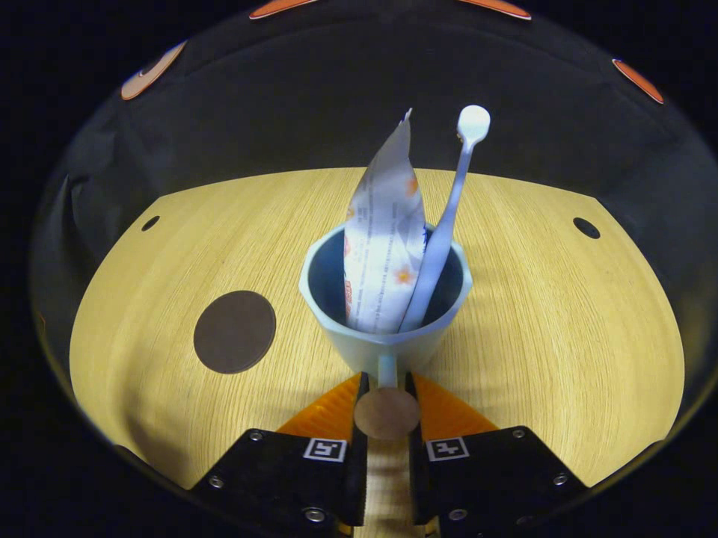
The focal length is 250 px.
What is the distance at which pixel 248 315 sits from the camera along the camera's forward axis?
0.205 meters

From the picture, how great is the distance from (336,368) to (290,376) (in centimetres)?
3.6

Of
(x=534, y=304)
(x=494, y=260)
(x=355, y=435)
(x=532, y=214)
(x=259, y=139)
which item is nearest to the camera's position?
(x=355, y=435)

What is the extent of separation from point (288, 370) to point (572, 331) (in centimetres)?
25.4

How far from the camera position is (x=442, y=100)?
0.247m

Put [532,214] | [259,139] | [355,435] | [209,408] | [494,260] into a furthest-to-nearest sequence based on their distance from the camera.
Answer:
1. [259,139]
2. [532,214]
3. [494,260]
4. [209,408]
5. [355,435]

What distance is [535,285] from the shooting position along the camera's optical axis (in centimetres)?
19.3

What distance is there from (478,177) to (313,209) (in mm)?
281

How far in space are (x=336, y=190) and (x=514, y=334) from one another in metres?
0.313

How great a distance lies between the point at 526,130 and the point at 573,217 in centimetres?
17.6

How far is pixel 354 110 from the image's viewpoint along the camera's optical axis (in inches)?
11.46

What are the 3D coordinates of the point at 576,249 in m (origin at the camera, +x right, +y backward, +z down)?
(0.281, -0.219, -0.032)

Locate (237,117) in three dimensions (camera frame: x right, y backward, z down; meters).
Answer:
(-0.222, -0.301, -0.299)

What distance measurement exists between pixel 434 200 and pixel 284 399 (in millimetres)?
309

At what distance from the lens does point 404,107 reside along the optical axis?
0.894ft

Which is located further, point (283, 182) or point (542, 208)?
point (283, 182)

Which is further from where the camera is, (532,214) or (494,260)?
(532,214)

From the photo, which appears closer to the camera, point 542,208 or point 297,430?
point 297,430

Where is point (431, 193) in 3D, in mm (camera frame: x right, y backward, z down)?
(102, -318, -123)

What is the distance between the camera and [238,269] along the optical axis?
25.0cm

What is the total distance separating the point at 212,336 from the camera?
191 mm

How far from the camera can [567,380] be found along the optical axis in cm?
12.2

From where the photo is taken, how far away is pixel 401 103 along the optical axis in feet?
0.876
